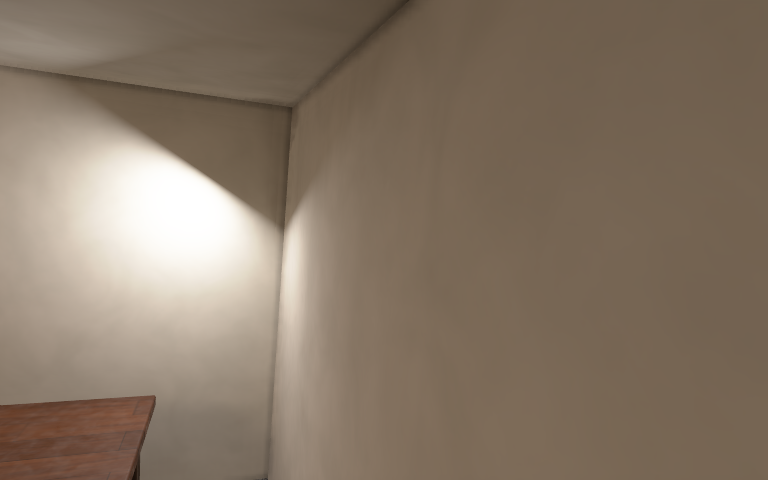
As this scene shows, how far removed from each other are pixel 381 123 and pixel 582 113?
0.583 meters

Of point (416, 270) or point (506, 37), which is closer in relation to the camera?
point (506, 37)

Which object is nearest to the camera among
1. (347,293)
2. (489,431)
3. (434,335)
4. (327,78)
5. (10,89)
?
(489,431)

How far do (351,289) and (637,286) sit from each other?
814 mm

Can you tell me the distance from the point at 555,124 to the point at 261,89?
5.742 feet

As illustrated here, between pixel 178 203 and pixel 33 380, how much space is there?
3.769 feet

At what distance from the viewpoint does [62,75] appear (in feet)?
6.715

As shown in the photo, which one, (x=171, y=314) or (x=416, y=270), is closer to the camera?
(x=416, y=270)

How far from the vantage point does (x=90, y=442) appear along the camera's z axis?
5.780 feet

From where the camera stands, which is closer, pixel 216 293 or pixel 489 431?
pixel 489 431

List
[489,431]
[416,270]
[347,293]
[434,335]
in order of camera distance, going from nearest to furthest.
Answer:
[489,431]
[434,335]
[416,270]
[347,293]

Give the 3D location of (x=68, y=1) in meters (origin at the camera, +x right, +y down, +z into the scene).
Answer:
(-0.727, -0.549, 1.004)

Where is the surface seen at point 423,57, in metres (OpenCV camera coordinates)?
(0.066, -0.307, 0.734)

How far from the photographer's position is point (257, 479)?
2701 mm

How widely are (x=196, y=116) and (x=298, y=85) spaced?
80.9 cm

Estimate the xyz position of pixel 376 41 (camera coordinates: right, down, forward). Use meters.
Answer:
(-0.017, -0.450, 0.988)

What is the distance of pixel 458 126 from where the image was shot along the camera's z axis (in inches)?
23.93

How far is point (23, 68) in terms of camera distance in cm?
199.6

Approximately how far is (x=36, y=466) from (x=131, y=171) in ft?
4.340

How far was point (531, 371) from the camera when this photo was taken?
0.441m

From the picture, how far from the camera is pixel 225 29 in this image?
3.605 ft

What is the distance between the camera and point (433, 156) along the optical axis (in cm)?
67.9

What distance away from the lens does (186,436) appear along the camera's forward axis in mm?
2517
